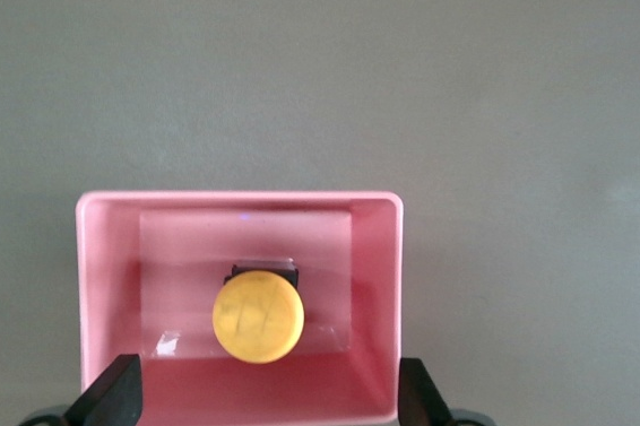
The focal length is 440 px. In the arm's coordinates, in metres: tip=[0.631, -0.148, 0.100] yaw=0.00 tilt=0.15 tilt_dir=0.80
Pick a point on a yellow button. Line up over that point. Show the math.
Yellow button: at (258, 315)
Where the gripper would land: (271, 352)
Gap right in the picture ≈ -0.005 m
Gap up in the picture ≈ 0.015 m
Picture right, in the arm's axes = (cos(yaw), sin(yaw)) = (cos(0.00), sin(0.00)) = (1.000, 0.000)
Picture up, in the arm's axes = (-sin(yaw), cos(yaw)) = (0.000, 1.000)
Move = gap right × picture right + gap up × picture up = -0.005 × (1.000, 0.000) + 0.015 × (0.000, 1.000) = (-0.005, 0.015) m
Target = tip + move = (0.631, -0.148) + (-0.005, 0.015) = (0.626, -0.133) m
Distance to move = √((-0.005)² + 0.015²) = 0.016 m
Lined up already (within 0.02 m)? 0.016 < 0.02, so yes
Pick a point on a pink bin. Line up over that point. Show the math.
Pink bin: at (157, 250)
Where the gripper would land: (271, 352)
Gap right in the picture ≈ -0.063 m
Gap up in the picture ≈ 0.036 m
Picture right, in the arm's axes = (cos(yaw), sin(yaw)) = (cos(0.00), sin(0.00)) = (1.000, 0.000)
Picture up, in the arm's axes = (-sin(yaw), cos(yaw)) = (0.000, 1.000)
Move = gap right × picture right + gap up × picture up = -0.063 × (1.000, 0.000) + 0.036 × (0.000, 1.000) = (-0.063, 0.036) m
Target = tip + move = (0.631, -0.148) + (-0.063, 0.036) = (0.568, -0.112) m
Distance to move = √((-0.063)² + 0.036²) = 0.073 m
Lined up already (within 0.02 m)? 0.073 ≥ 0.02, so no
